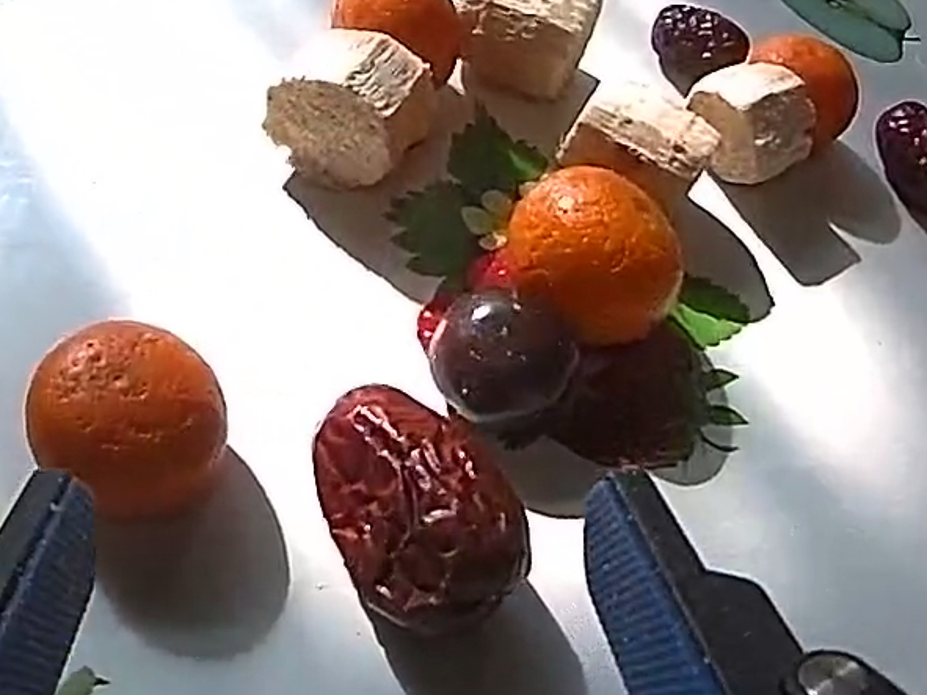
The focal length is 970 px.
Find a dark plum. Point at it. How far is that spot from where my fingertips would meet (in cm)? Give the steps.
Where the fingertips would meet: pixel (340, 486), depth ≈ 13.1 cm
Dark plum: pixel (501, 356), depth ≈ 16.7 cm
Forward = object depth - fingertip depth = 16.7 - 13.1 = 3.6 cm
Right of the fingertips ≈ 2.8 cm
Down from the fingertips ≈ -1.3 cm
Total distance = √(forward² + right² + down²) = √(3.6² + 2.8² + (-1.3)²) = 4.7 cm
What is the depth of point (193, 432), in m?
0.149
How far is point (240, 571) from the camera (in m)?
0.154
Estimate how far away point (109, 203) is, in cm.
20.1
